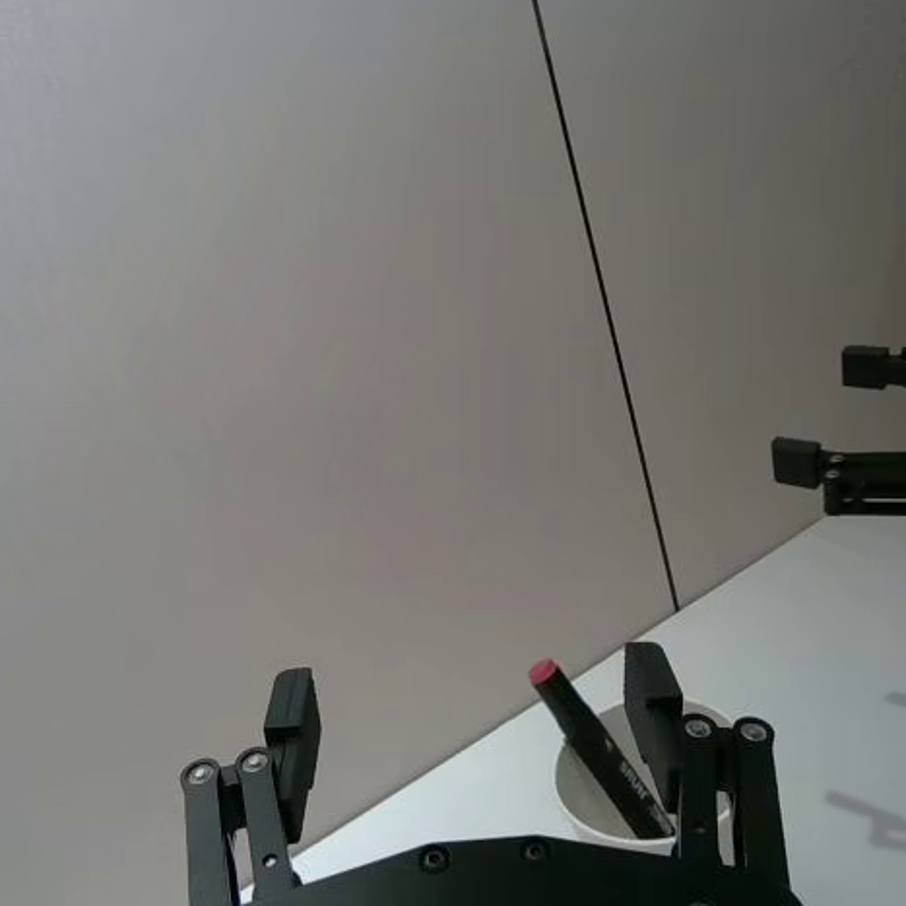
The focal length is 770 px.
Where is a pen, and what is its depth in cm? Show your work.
Location: (602, 747)
Edge pixels: (534, 665), (659, 838)
Span in the image = √((659 − 534)² + (838 − 665)²) = 213 px
Real span ≈ 9.5 cm
Distance from the camera = focal length × real span / span in the image = 770 × 9.5 / 213 = 34.3 cm
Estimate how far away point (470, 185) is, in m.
0.52
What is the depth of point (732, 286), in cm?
64.4
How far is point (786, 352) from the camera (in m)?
0.69
